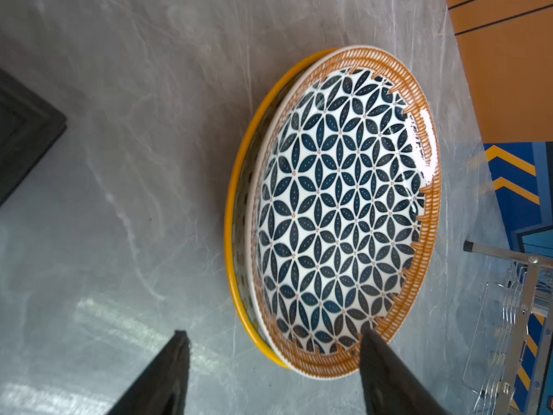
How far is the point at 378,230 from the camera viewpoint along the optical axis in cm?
24.8

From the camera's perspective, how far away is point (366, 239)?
24.0cm

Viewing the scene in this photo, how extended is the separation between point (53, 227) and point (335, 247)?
17.4 cm

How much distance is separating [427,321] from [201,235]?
0.36m

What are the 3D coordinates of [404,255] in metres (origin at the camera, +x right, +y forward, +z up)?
(0.116, 0.250, -0.040)

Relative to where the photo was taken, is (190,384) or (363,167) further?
(363,167)

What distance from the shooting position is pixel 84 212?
0.13 m

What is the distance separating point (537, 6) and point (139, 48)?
0.42 meters

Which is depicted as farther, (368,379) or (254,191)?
(254,191)

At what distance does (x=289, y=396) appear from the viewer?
232 millimetres

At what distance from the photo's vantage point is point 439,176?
24.2cm

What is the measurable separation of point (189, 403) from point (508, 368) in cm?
41.5

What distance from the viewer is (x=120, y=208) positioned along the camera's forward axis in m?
0.14

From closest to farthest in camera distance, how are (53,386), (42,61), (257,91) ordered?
1. (42,61)
2. (53,386)
3. (257,91)

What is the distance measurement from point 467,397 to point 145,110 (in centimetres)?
72.4

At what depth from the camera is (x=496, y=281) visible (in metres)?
0.58

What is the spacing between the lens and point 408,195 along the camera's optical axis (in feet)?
0.81

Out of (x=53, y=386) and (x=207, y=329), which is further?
(x=207, y=329)

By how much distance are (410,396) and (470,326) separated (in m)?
0.57

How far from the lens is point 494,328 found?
2.003 ft

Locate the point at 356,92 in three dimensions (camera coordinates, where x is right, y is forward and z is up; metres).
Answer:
(0.057, 0.188, 0.077)

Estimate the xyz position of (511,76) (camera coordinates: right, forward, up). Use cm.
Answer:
(32.4, 36.2, 16.9)

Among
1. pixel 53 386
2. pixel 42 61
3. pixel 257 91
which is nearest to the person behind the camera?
pixel 42 61
